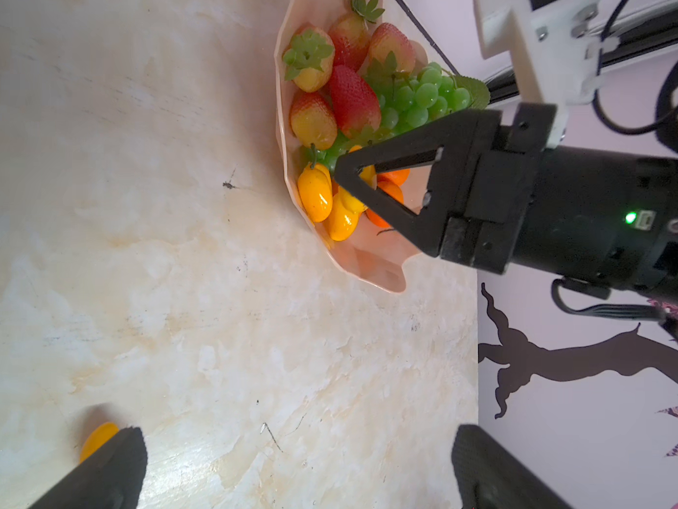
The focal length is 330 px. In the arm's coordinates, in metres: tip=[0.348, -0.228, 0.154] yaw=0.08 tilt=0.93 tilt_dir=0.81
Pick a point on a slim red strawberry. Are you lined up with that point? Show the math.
Slim red strawberry: at (355, 101)
Going straight down, the gripper lands at: (127, 371)
Offset right in the picture ≈ 0.138 m
Offset up in the picture ≈ 0.184 m
Picture right, in the arm's axes = (cos(yaw), sin(yaw)) = (cos(0.08), sin(0.08)) = (0.997, 0.080)
Picture up, in the arm's axes = (-sin(yaw), cos(yaw)) = (-0.080, 0.997)
Move = offset right × picture right + offset up × picture up = 0.138 × (0.997, 0.080) + 0.184 × (-0.080, 0.997) = (0.123, 0.194) m
Target = tip + move = (0.348, -0.228) + (0.123, 0.194) = (0.471, -0.034) m
Distance to move = √(0.123² + 0.194²) = 0.230 m
Lined up (within 0.02 m)? 0.230 ≥ 0.02, so no
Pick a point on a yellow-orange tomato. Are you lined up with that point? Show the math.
Yellow-orange tomato: at (315, 179)
Going straight down, the gripper lands at: (127, 371)
Offset right in the picture ≈ 0.111 m
Offset up in the picture ≈ 0.124 m
Picture right, in the arm's axes = (cos(yaw), sin(yaw)) = (cos(0.08), sin(0.08)) = (0.997, 0.080)
Picture up, in the arm's axes = (-sin(yaw), cos(yaw)) = (-0.080, 0.997)
Move = offset right × picture right + offset up × picture up = 0.111 × (0.997, 0.080) + 0.124 × (-0.080, 0.997) = (0.101, 0.133) m
Target = tip + move = (0.348, -0.228) + (0.101, 0.133) = (0.449, -0.095) m
Distance to move = √(0.101² + 0.133²) = 0.167 m
Lined up (within 0.02 m)? 0.167 ≥ 0.02, so no
